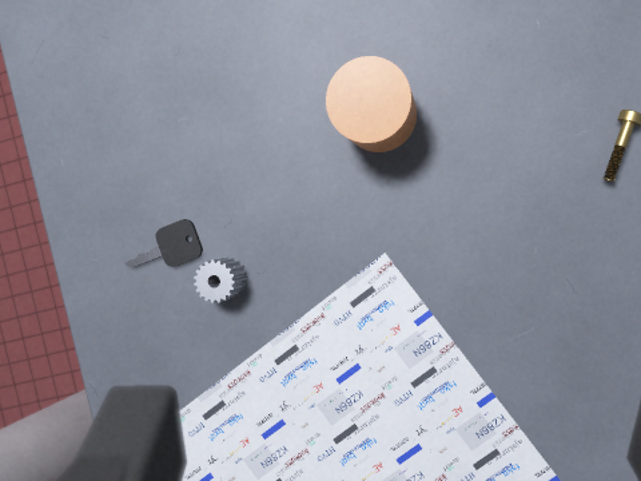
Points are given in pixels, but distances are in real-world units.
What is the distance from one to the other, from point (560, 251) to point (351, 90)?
0.139m

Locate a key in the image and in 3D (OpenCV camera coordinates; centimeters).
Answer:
[172, 245], at (-8.5, 0.3, 37.2)

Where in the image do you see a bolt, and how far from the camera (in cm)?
(621, 140), 31.5 cm

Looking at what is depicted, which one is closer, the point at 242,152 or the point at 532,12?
the point at 532,12

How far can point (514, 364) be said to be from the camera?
1.110ft

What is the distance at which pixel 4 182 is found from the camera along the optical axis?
1147mm

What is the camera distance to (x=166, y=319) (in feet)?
1.241

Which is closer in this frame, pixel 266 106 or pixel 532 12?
pixel 532 12

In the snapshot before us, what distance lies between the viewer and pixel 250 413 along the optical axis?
1.213ft

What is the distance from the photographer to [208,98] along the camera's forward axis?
0.367m

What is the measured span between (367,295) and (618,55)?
0.595ft

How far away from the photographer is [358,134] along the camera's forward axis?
0.304 m

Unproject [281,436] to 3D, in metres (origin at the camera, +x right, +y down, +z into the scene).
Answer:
(-0.022, 0.112, 0.367)

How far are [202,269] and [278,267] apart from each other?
0.043 metres

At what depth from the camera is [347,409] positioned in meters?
0.358

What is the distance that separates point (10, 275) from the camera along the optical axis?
1153 millimetres

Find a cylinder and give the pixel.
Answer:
[371,103]

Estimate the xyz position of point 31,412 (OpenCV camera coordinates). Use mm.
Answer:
(-513, 305, 1156)

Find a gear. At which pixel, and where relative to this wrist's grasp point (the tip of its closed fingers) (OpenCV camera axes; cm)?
(229, 279), offset (-6.2, -0.7, 24.9)
